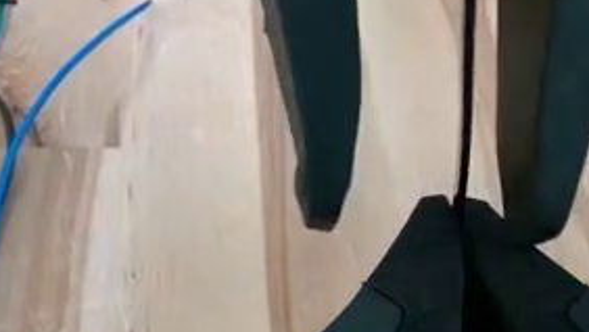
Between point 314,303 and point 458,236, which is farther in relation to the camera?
point 314,303

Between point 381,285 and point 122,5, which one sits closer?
point 381,285

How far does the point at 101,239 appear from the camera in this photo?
21.3 centimetres

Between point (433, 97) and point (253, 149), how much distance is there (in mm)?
76

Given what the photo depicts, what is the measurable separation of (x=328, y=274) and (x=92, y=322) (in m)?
0.07

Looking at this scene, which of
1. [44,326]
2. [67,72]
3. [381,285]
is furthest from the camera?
[67,72]

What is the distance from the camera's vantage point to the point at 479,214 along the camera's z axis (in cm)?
9.8

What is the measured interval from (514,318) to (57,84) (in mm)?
213

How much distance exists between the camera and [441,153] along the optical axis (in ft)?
0.81

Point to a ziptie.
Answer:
(468,9)

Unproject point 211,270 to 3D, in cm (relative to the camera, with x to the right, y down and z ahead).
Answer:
(-2.3, 3.1, 20.9)

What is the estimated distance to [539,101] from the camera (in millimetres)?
82

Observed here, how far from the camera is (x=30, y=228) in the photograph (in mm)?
212

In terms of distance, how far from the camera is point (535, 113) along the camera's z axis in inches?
3.26

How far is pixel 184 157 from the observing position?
23.5cm

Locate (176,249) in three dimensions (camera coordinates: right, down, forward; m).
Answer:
(-0.034, 0.025, 0.213)

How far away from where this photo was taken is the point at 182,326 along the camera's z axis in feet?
0.65

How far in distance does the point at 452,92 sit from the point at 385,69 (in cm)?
2.9
